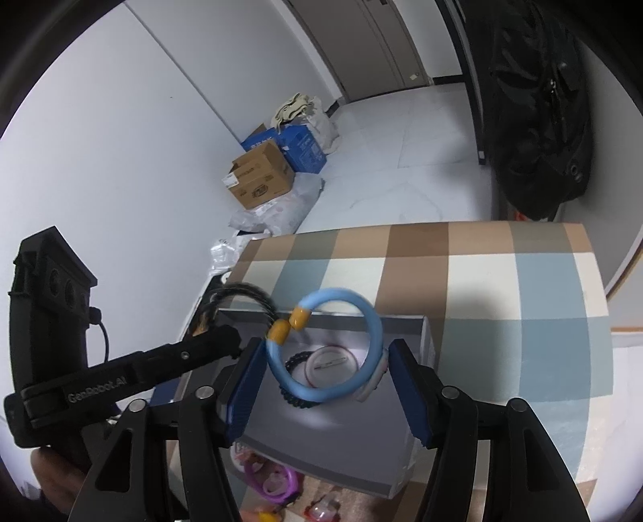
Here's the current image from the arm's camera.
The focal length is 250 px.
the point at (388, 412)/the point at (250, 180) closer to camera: The point at (388, 412).
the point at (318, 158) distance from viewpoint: 1287 millimetres.
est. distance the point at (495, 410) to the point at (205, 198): 1218 millimetres.
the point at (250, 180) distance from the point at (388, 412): 1084 millimetres.
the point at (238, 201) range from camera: 1175 millimetres.
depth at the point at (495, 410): 61 millimetres.
